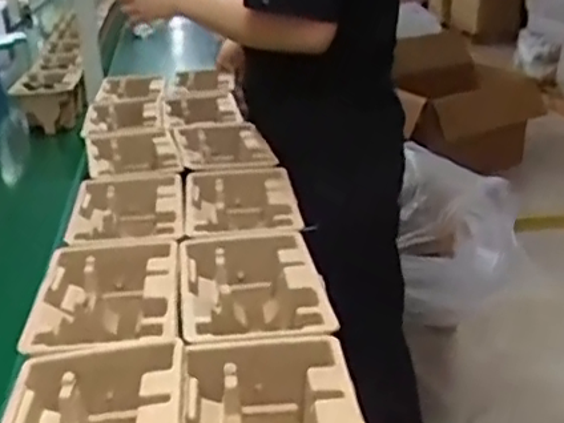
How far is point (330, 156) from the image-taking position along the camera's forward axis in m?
1.180

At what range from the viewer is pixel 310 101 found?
1067mm

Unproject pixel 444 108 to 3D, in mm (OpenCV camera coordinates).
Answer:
(607, -384, 2782)

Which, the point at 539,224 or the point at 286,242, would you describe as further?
the point at 539,224

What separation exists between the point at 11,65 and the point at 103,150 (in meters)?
1.404

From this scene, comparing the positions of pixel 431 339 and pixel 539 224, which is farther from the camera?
pixel 539 224

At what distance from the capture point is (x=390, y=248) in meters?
1.348

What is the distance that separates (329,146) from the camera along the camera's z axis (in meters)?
1.158

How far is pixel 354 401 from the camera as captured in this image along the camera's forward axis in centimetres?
58.9

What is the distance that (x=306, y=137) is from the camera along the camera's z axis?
1.164 m

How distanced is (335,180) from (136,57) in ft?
4.164

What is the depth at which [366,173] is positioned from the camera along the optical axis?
117.3cm

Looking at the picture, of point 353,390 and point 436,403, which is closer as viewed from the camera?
point 353,390

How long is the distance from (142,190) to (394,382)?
85.7 cm

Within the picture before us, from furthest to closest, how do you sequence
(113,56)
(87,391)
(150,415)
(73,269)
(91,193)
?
1. (113,56)
2. (91,193)
3. (73,269)
4. (87,391)
5. (150,415)

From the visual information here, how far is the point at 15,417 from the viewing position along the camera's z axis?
1.915 feet

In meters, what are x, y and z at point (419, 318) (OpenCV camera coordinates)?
(0.284, 0.221, 1.538)

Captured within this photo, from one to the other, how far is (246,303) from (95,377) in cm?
23.6

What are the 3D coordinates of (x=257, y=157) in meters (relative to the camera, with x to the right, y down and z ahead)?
(-0.037, -0.082, 1.127)

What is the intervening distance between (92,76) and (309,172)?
1.992 feet

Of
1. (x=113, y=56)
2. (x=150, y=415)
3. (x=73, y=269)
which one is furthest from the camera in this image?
(x=113, y=56)

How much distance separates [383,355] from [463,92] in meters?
1.335

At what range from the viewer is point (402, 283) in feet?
4.751
